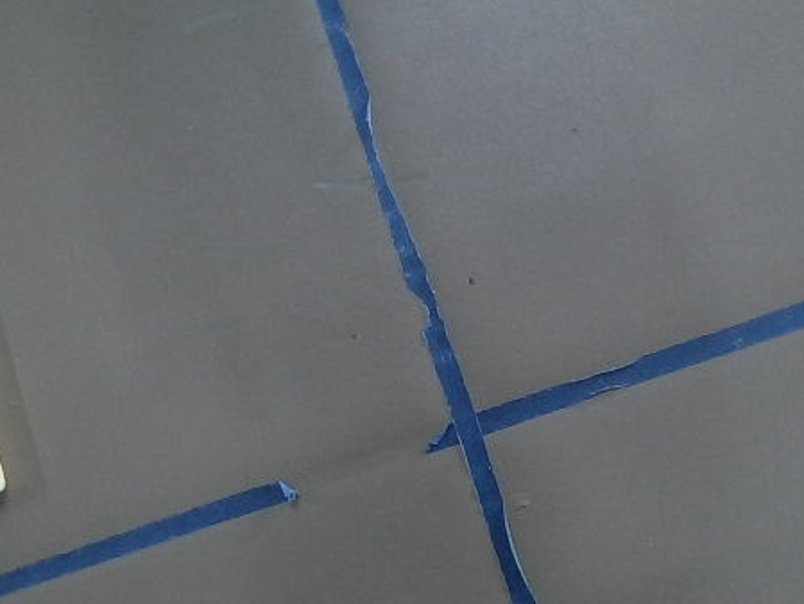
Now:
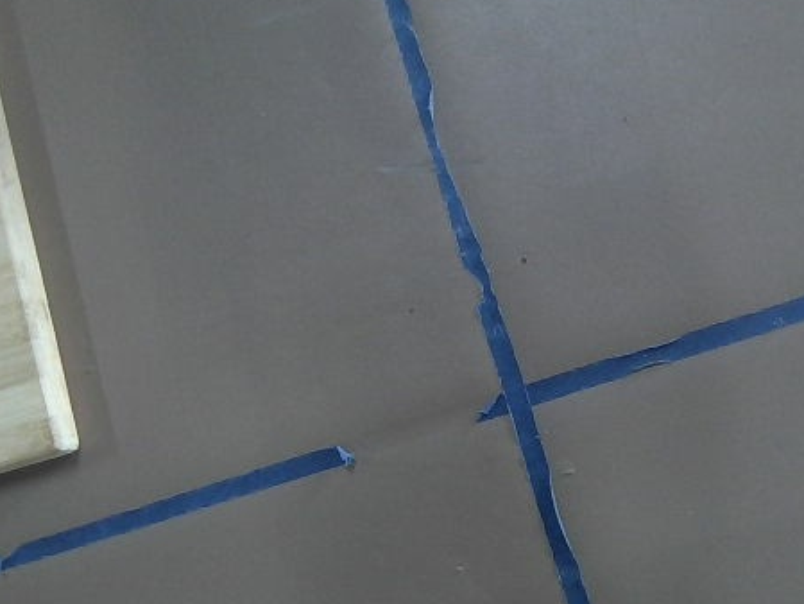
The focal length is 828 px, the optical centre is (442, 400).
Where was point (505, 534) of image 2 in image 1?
[459, 571]
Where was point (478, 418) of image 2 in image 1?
[428, 449]
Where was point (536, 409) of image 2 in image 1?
[488, 438]
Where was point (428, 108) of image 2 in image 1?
[366, 119]
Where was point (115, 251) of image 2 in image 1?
[36, 277]
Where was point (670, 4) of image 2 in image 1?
[619, 5]
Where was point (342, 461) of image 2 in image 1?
[285, 498]
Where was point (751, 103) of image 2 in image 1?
[706, 110]
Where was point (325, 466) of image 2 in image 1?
[267, 504]
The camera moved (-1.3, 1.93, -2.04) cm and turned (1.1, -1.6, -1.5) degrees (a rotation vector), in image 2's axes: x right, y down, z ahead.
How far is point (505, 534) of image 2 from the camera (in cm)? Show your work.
In image 1: (459, 571)
Lens distortion: small
Without the rotation = (459, 571) rotated by (-1.1, 1.6, 1.5) degrees = (478, 588)
Parallax in y = 588 − 534 = 54 px
Pixels from centre = 588 − 400 = 188 px
Depth = (focal length × move down − pixels from centre × move ahead) / parallax = (828 × 1.93 − 188 × (-2.04)) / 54 = (1598.04 − (-383.52)) / 54 = 1981.56 / 54 = 36.7 cm
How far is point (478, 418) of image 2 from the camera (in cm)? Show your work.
In image 1: (428, 449)
Lens distortion: small
Without the rotation = (428, 449) rotated by (-1.1, 1.6, 1.5) degrees = (450, 465)
Parallax in y = 465 − 418 = 47 px
Pixels from centre = 465 − 400 = 65 px
Depth = (focal length × move down − pixels from centre × move ahead) / parallax = (828 × 1.93 − 65 × (-2.04)) / 47 = (1598.04 − (-132.6)) / 47 = 1730.64 / 47 = 36.8 cm
